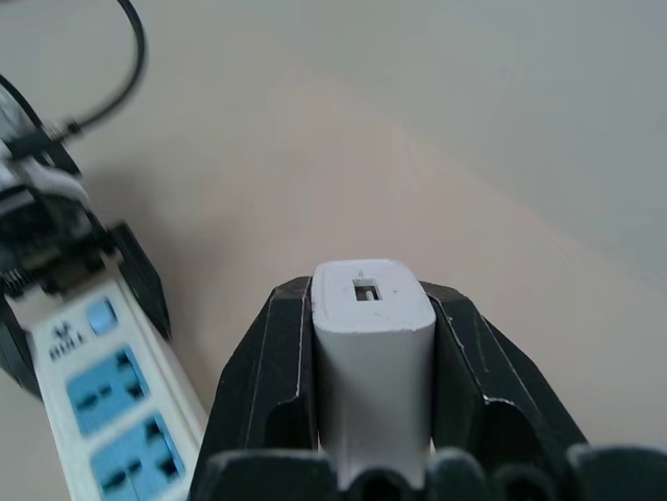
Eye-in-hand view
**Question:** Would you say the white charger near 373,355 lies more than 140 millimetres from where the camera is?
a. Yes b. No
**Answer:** b

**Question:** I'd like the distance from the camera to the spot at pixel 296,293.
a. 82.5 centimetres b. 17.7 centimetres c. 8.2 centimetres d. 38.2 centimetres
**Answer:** c

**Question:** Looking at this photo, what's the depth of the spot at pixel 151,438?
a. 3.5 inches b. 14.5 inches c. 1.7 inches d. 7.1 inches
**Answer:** d

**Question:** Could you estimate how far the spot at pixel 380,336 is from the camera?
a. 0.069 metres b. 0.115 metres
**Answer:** a

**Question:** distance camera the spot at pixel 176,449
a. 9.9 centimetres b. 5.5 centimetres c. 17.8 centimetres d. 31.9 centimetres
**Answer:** c

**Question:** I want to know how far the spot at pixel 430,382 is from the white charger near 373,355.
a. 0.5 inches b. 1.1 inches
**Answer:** a

